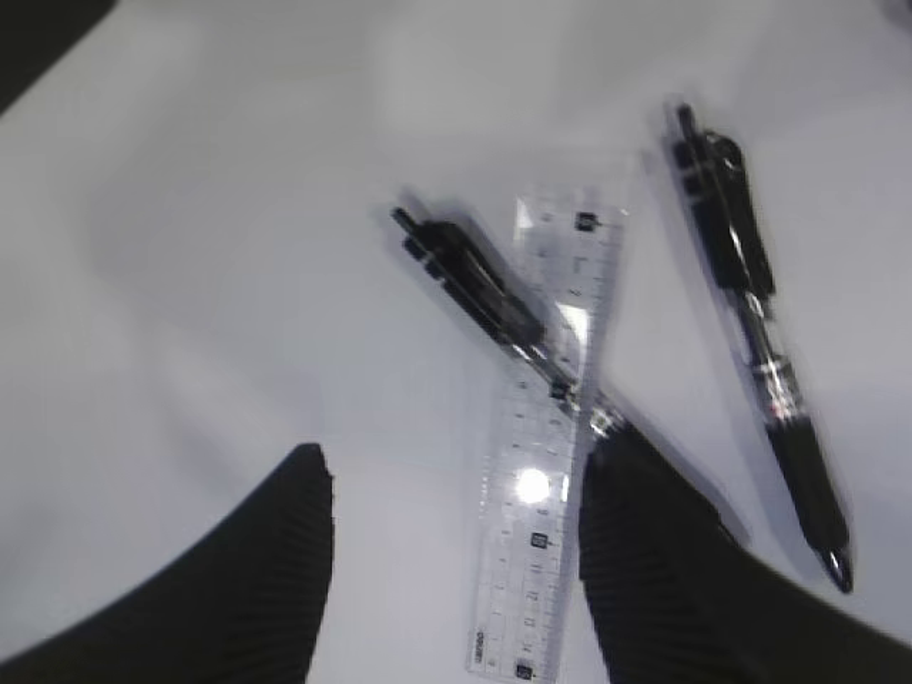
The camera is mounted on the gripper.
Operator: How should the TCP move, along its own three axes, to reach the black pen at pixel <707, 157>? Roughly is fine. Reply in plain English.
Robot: I'd say 3in to the right, 1in up and 3in forward.
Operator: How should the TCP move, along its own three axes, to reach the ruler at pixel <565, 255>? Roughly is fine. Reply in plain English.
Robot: I'd say 1in to the right, 0in up and 3in forward.
